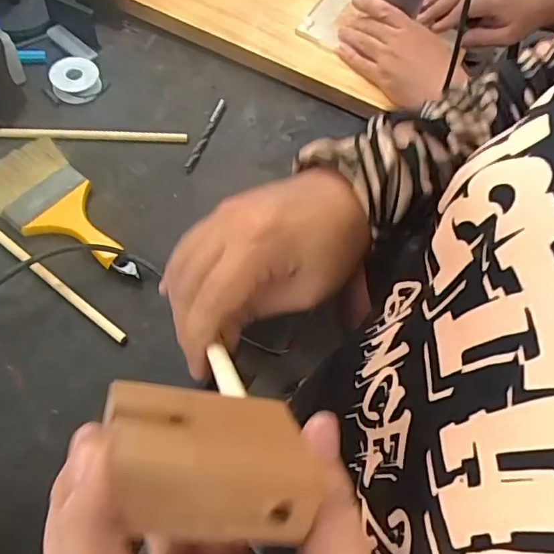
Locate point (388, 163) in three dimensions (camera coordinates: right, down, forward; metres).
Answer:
(0.061, -0.062, 0.295)

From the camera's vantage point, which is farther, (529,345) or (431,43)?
(431,43)

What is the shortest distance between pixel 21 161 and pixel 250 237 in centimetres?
46.7

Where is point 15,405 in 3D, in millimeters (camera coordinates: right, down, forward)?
(-255, 125, 498)

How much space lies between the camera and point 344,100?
722 millimetres

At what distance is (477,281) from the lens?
195 mm

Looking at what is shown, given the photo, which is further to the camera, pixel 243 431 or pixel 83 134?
pixel 83 134

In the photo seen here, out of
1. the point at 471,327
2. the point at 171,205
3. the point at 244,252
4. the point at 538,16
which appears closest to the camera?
the point at 471,327

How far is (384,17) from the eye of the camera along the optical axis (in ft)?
2.29

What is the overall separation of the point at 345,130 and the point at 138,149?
0.28 meters

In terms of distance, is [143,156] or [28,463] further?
[143,156]

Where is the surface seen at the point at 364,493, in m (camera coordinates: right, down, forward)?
(0.038, 0.094, 0.228)

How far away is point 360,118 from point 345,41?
11.1cm

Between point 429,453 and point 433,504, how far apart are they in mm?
18

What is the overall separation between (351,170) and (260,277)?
0.08 metres

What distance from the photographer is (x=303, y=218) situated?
27.3 cm

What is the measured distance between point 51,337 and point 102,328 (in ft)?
0.17

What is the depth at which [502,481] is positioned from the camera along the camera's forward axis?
0.535 ft

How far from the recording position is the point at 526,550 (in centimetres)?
14.8

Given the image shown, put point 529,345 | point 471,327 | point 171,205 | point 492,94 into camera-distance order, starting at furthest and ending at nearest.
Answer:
point 171,205, point 492,94, point 471,327, point 529,345

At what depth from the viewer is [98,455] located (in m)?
0.14

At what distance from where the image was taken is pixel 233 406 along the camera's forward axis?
194 millimetres

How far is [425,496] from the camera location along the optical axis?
0.632ft
